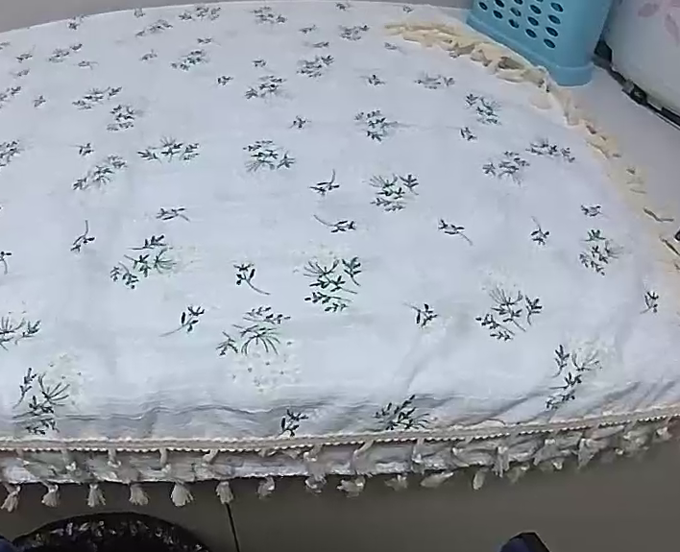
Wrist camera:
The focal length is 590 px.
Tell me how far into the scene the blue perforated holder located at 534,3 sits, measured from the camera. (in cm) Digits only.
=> 55.8
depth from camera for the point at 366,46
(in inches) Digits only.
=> 23.2
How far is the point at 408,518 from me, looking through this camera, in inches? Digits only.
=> 20.5
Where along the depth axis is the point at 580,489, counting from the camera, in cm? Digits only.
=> 52.5
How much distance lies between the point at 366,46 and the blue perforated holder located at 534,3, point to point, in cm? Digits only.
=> 18.7
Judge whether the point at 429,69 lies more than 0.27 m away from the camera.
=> yes
